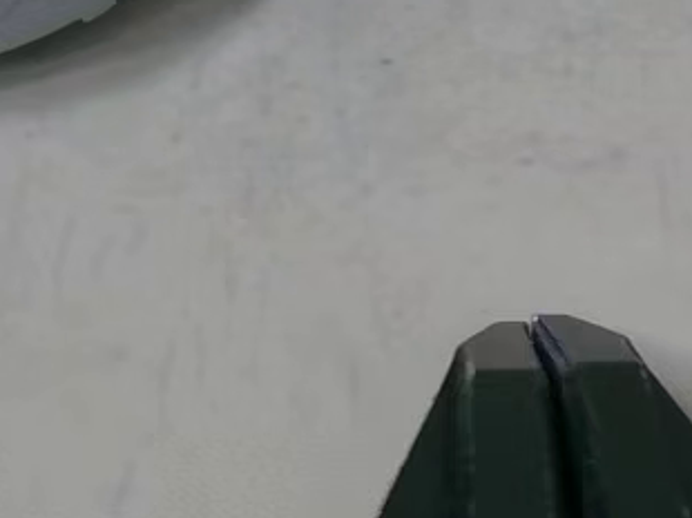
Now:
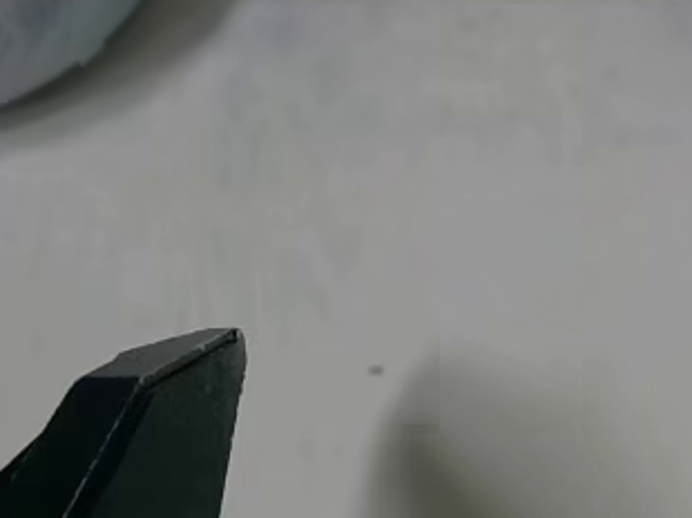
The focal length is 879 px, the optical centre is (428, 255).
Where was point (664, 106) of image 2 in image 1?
out of view
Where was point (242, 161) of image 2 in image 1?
[270, 169]
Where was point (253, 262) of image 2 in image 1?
[269, 300]
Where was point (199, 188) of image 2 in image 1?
[212, 196]
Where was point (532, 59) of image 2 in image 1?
[645, 86]
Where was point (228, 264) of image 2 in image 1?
[237, 299]
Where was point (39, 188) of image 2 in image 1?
[12, 170]
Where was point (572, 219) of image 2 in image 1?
[682, 298]
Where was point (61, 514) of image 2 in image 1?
on the gripper
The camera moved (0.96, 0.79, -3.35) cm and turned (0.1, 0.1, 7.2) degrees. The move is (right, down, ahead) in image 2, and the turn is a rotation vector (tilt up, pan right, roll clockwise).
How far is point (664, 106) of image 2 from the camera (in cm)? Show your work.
In image 1: out of view, so can't triangulate
Estimated depth ≈ 16.1 cm
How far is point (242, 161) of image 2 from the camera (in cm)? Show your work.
In image 1: (270, 169)
Lens distortion: small
With the camera's turn undone = (270, 169) rotated by (-0.1, -0.1, -7.2) degrees = (259, 191)
Disparity in y = 191 - 161 = 30 px
Pixels from centre = 191 - 255 = -64 px
Depth = (focal length · move down - pixels from centre · move ahead) / disparity = (879 · 0.79 - (-64) · (-3.35)) / 30 = (694.41 - 214.4) / 30 = 480.01 / 30 = 16.0 cm
